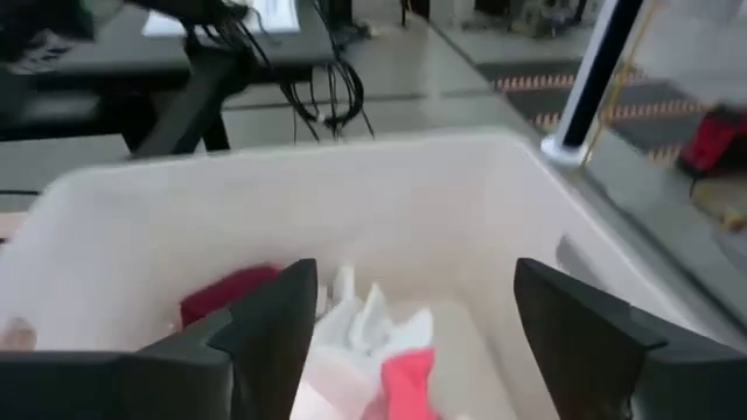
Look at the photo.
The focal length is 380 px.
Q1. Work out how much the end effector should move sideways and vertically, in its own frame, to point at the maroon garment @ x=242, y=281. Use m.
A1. 0.137 m to the left and 0.127 m down

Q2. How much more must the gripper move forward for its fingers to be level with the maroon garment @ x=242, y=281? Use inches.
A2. About 8.2 in

